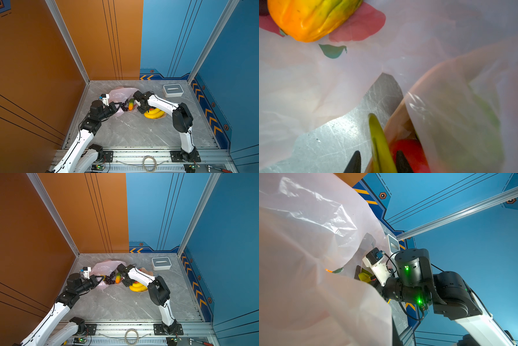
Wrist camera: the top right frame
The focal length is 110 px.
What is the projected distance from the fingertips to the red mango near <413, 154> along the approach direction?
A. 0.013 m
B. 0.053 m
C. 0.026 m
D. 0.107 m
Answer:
A
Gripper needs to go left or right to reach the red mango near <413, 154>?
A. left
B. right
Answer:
B
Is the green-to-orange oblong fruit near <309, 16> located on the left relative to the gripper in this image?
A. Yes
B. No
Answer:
A
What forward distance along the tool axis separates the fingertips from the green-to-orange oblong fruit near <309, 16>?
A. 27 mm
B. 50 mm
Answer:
A
